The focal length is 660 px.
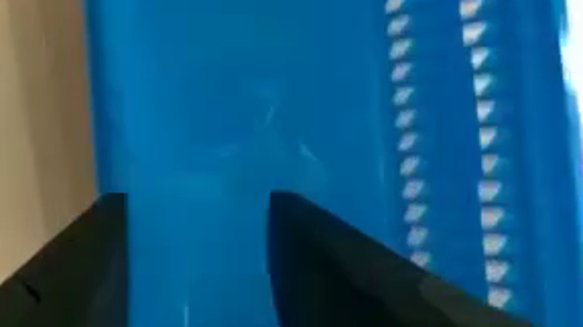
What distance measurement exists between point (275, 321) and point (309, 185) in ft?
0.13

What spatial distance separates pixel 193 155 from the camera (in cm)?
18.6

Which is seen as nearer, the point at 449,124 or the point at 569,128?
the point at 569,128

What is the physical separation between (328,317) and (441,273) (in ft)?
0.42

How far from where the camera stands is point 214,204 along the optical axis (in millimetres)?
189

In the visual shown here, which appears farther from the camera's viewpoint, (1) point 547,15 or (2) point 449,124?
(2) point 449,124

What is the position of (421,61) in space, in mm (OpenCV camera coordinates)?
(36, -30, 203)

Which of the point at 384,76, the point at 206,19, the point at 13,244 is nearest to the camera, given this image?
the point at 13,244

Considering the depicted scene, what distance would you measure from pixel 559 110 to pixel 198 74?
0.09 metres

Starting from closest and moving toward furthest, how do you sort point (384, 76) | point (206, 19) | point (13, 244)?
point (13, 244)
point (206, 19)
point (384, 76)

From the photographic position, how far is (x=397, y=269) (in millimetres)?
81

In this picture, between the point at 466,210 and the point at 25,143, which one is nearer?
the point at 25,143

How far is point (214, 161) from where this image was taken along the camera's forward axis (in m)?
0.19

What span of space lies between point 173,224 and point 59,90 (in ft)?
0.16

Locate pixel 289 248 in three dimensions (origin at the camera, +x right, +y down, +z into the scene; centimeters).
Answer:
(-0.1, 1.2, 9.6)

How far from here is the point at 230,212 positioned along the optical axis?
0.19m

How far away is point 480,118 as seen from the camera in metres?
0.19

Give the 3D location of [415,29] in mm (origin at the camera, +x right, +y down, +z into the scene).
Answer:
(35, -39, 204)

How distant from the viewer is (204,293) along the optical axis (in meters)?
0.19

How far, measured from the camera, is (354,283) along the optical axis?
77 millimetres

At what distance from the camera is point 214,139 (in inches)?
7.46

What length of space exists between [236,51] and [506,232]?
0.09 m
